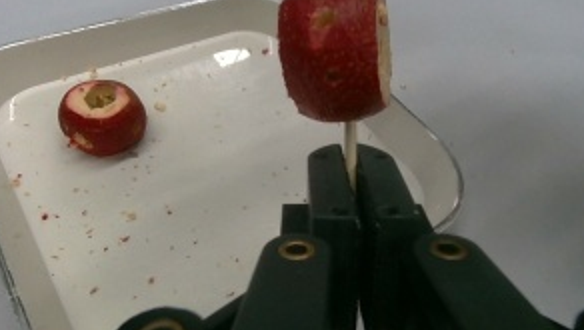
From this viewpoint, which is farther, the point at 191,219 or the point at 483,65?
the point at 483,65

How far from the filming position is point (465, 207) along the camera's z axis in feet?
0.59

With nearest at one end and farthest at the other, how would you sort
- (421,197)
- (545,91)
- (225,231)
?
(225,231) → (421,197) → (545,91)

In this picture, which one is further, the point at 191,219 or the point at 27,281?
the point at 191,219

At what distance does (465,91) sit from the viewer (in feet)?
0.74

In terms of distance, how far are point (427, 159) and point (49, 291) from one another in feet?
0.46

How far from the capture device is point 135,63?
197 mm

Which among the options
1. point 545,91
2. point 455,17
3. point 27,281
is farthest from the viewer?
point 455,17

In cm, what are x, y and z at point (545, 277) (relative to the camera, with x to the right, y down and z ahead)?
(9.7, 4.3, 16.4)

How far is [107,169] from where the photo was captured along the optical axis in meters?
0.16

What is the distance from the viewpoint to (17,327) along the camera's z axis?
0.13m

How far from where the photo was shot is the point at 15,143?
6.34 inches

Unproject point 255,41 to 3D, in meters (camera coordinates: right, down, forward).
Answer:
(-0.019, -0.063, 0.220)

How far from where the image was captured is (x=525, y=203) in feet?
0.61

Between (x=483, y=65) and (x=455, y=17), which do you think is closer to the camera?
(x=483, y=65)

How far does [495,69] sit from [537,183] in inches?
3.21

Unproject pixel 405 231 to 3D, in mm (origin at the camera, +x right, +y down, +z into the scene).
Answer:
(19, 11, 73)

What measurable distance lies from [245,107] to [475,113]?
0.12m

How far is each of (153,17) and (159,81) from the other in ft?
0.10

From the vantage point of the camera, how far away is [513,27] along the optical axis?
27.8cm

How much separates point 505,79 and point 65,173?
8.80 inches

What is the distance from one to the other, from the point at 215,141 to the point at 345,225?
11.0 centimetres

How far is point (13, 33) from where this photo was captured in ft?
0.66
